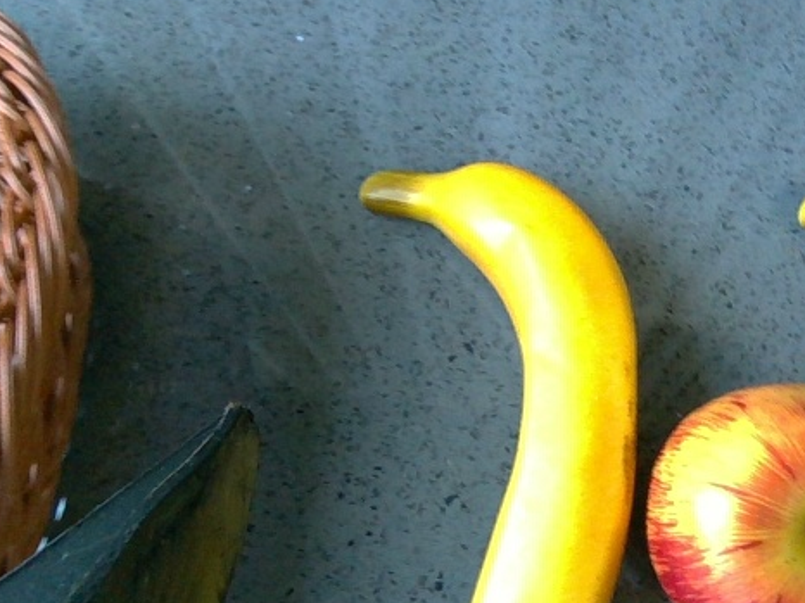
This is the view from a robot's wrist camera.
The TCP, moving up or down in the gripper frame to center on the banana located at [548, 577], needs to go 8.3 cm down.
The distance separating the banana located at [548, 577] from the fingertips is 9.1 cm.
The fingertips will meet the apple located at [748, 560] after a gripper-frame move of 5.3 cm to the right, 5.8 cm down and 2.3 cm forward.
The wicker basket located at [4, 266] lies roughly 14.5 cm from the fingertips.
